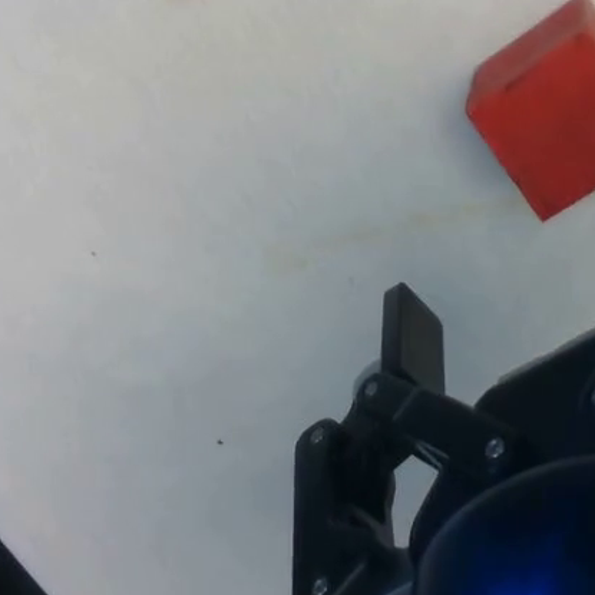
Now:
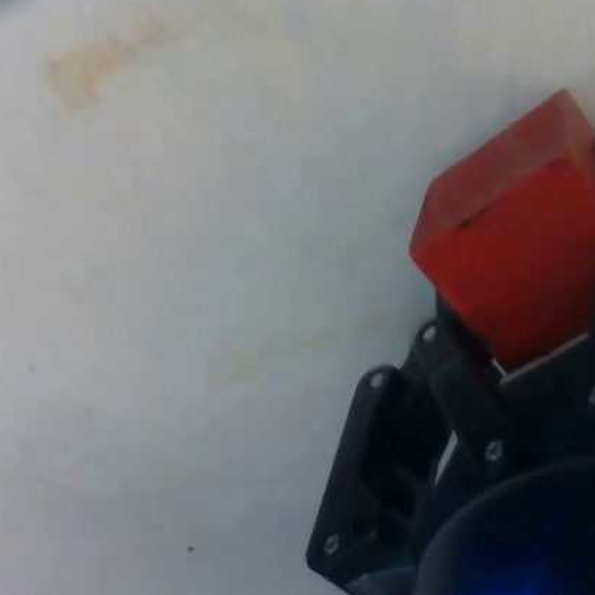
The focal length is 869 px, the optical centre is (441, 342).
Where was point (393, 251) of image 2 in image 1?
[446, 149]
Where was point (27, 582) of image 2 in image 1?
[54, 475]
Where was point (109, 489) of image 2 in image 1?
[151, 378]
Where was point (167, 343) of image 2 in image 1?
[227, 232]
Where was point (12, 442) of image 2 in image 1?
[63, 328]
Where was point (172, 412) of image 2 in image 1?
[223, 300]
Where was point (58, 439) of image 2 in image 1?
[108, 326]
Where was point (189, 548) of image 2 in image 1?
[219, 440]
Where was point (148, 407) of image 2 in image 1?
[200, 296]
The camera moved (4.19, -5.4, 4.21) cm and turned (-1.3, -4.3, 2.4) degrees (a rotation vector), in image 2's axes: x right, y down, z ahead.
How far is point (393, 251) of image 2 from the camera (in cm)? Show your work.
Match in image 1: (446, 149)
Lens distortion: small
With the camera's turn undone = (446, 149) rotated by (1.3, 4.3, -2.4) degrees = (503, 126)
Disparity in y = 126 - 251 = -125 px
Pixels from centre = 126 - 342 = -216 px
Depth = (focal length * move down - pixels from centre * move ahead) / disparity = (869 * (-5.4) - (-216) * 4.21) / (-125) = (-4692.6 - (-909.36)) / (-125) = -3783.24 / (-125) = 30.3 cm
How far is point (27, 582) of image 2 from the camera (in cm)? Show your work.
Match in image 1: (54, 475)
Lens distortion: small
With the camera's turn undone = (54, 475) rotated by (1.3, 4.3, -2.4) degrees = (136, 465)
Disparity in y = 465 - 582 = -117 px
Pixels from centre = 465 - 342 = 123 px
Depth = (focal length * move down - pixels from centre * move ahead) / disparity = (869 * (-5.4) - 123 * 4.21) / (-117) = (-4692.6 - 517.83) / (-117) = -5210.43 / (-117) = 44.5 cm
